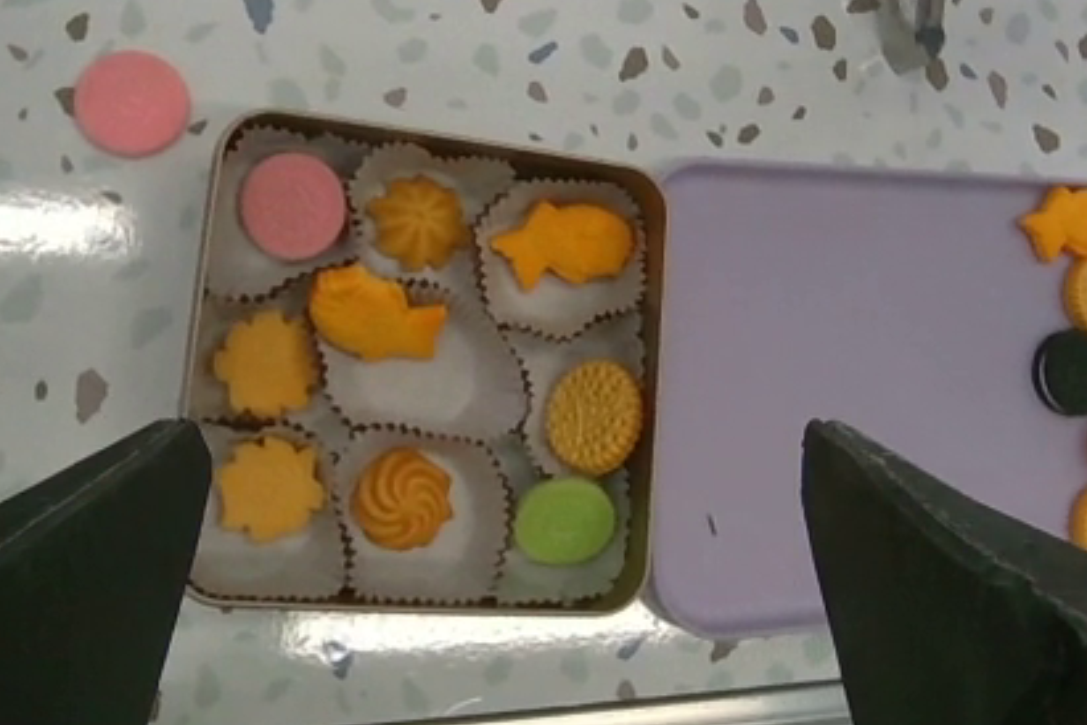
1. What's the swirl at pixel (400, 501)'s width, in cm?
3.9
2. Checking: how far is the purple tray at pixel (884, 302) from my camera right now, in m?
0.521
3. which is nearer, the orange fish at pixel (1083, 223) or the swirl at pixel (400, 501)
swirl
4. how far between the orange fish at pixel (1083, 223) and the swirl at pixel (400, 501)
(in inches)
15.3
